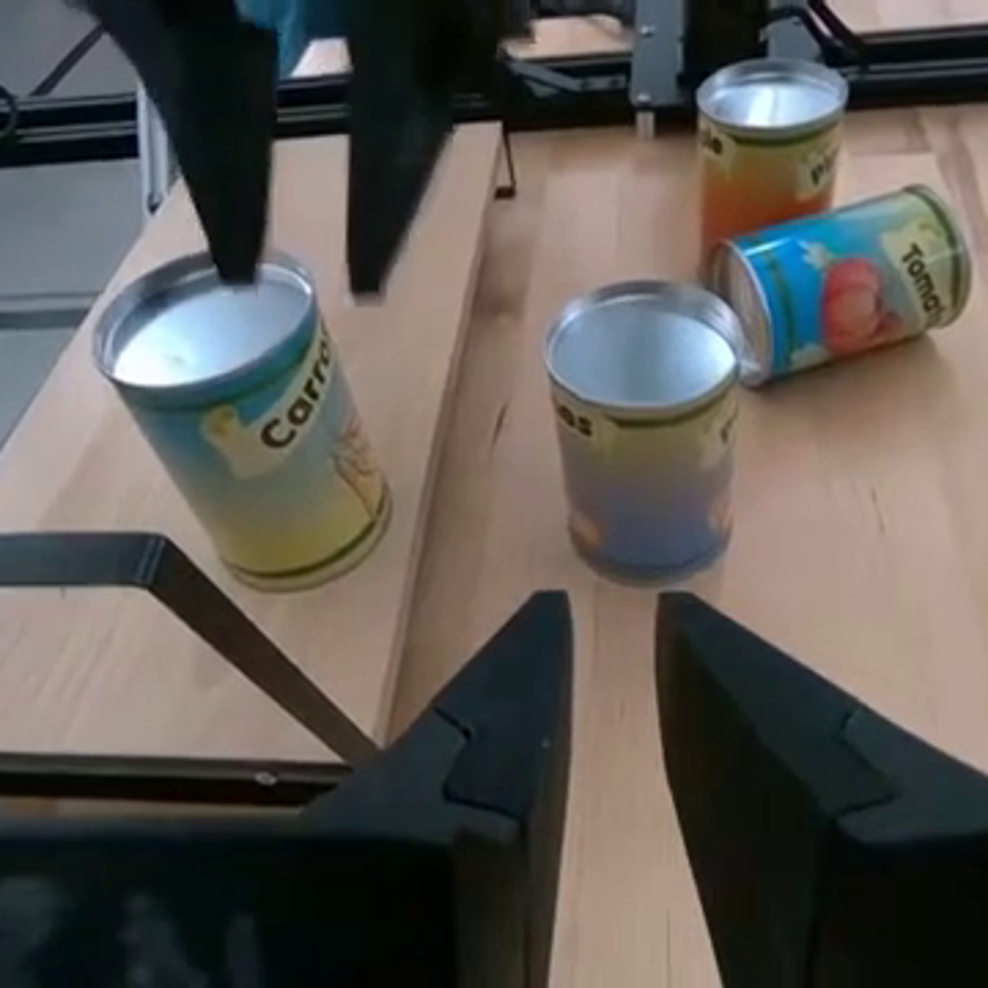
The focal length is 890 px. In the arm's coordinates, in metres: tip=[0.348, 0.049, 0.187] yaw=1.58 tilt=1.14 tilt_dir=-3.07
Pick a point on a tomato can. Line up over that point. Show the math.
Tomato can: at (854, 281)
Going straight down, the gripper lands: below the picture
Gap right in the picture ≈ 0.108 m
Gap up in the picture ≈ 0.268 m
Picture right, in the arm's axes = (cos(yaw), sin(yaw)) = (cos(1.58), sin(1.58)) = (-0.009, 1.000)
Picture up, in the arm's axes = (-sin(yaw), cos(yaw)) = (-1.000, -0.009)
Move = gap right · picture right + gap up · picture up = 0.108 · (-0.009, 1.000) + 0.268 · (-1.000, -0.009) = (-0.269, 0.106) m
Target = tip + move = (0.348, 0.049) + (-0.269, 0.106) = (0.079, 0.155) m
Distance to move = √((-0.269)² + 0.106²) = 0.289 m
Lined up already (within 0.02 m)? 0.289 ≥ 0.02, so no
